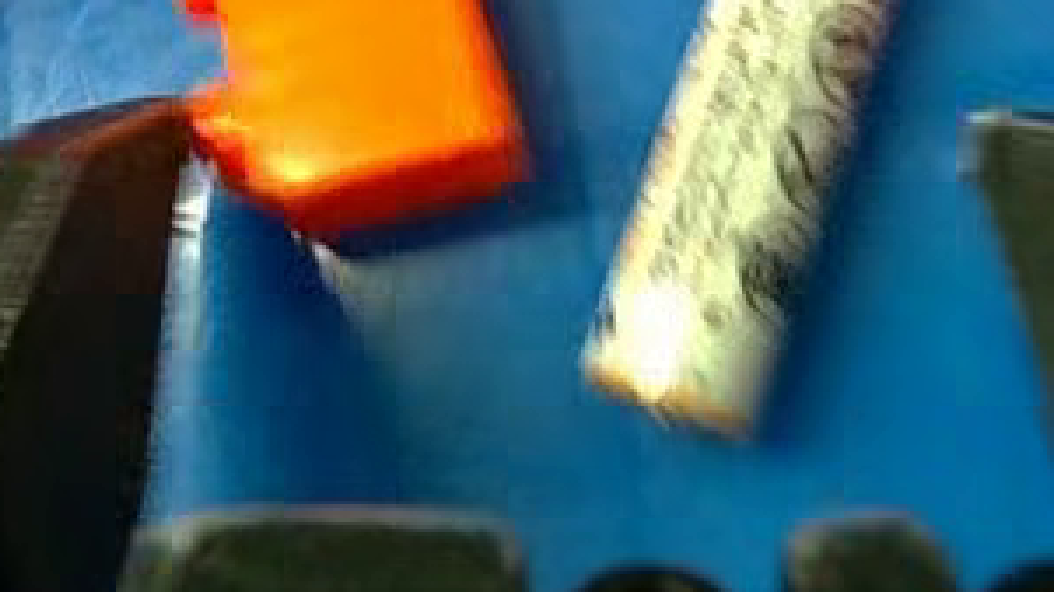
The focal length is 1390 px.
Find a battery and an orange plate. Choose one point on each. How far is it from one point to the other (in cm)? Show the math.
Battery: pixel (761, 124), depth ≈ 10.3 cm
Orange plate: pixel (362, 110), depth ≈ 10.3 cm
Gap across the image ≈ 3.0 cm
Depth gap = 10.3 - 10.3 = 0.0 cm
Distance = √(gap across the image² + depth gap²) = √(3.0² + 0.0²) = 3.0 cm
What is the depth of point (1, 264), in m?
0.072
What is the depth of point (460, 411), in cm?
10.9
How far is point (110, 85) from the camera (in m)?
0.119
